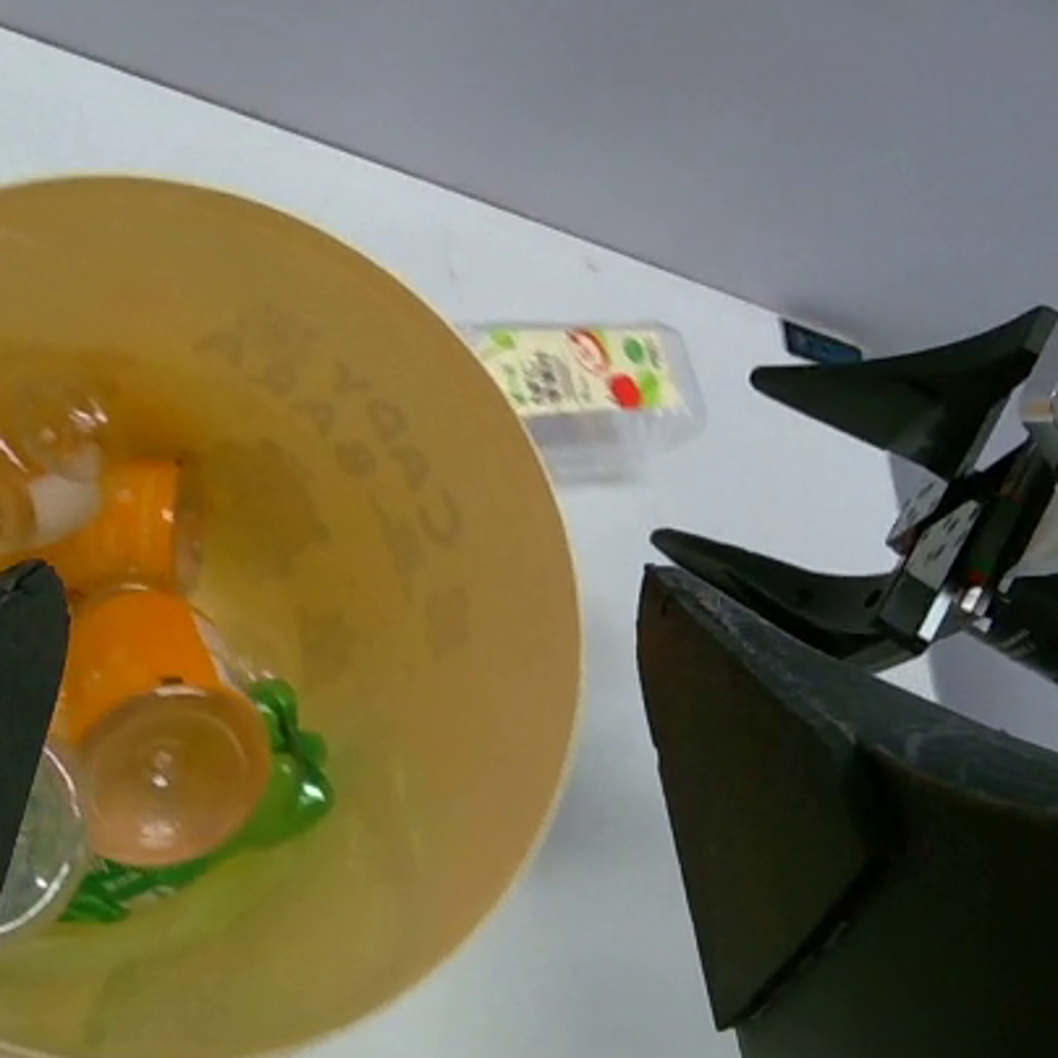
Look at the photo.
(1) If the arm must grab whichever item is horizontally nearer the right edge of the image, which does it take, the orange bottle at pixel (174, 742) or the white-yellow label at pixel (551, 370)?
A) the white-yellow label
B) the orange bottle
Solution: A
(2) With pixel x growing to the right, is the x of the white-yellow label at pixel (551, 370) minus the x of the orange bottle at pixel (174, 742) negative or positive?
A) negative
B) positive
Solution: B
